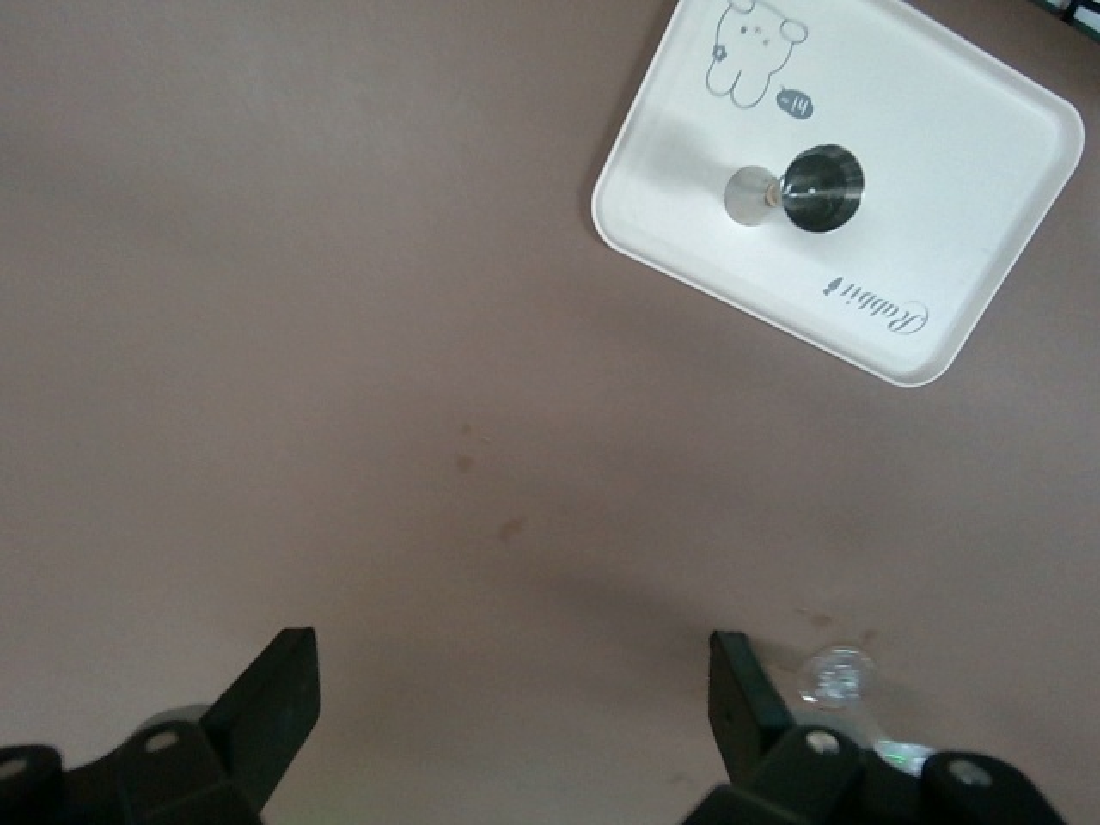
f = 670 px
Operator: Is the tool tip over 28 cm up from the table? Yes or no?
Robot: Yes.
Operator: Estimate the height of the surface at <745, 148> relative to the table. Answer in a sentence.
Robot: It's 0.0 cm up.
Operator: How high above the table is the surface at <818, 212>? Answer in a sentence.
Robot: It's 11.4 cm up.
